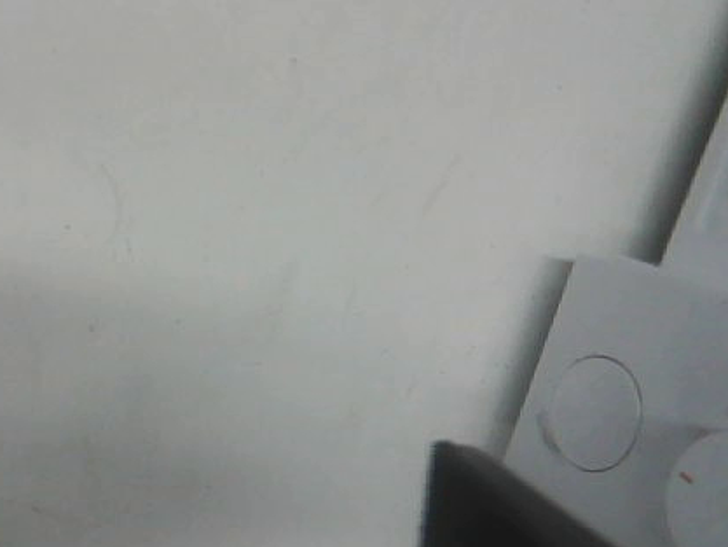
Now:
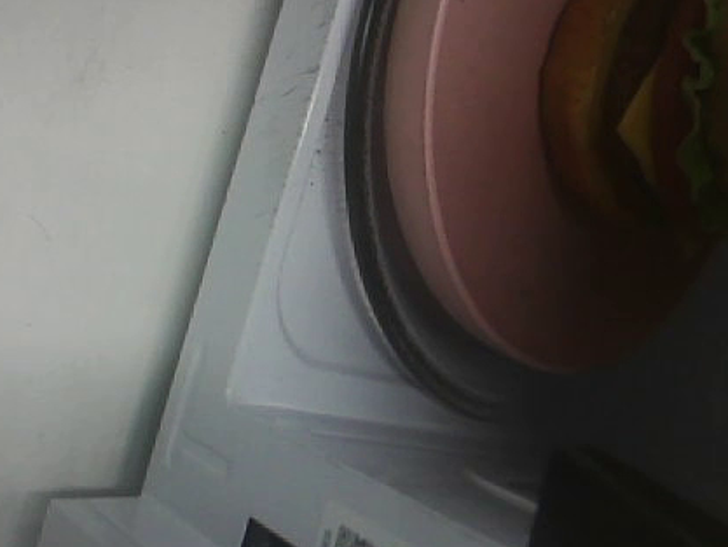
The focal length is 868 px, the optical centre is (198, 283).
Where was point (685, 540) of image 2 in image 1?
on the gripper
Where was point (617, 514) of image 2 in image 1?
on the gripper
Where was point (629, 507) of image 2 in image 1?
on the gripper
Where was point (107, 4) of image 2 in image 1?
out of view
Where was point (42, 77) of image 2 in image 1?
out of view
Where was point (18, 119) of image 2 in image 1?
out of view
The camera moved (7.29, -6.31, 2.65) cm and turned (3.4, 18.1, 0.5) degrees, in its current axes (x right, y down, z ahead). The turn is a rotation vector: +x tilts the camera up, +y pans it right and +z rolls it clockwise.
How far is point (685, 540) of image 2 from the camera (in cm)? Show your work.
In image 1: it moves with the camera, so can't triangulate
Depth by eye: about 9.1 cm
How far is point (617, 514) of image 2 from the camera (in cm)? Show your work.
In image 1: it moves with the camera, so can't triangulate
Depth by eye: about 10.1 cm
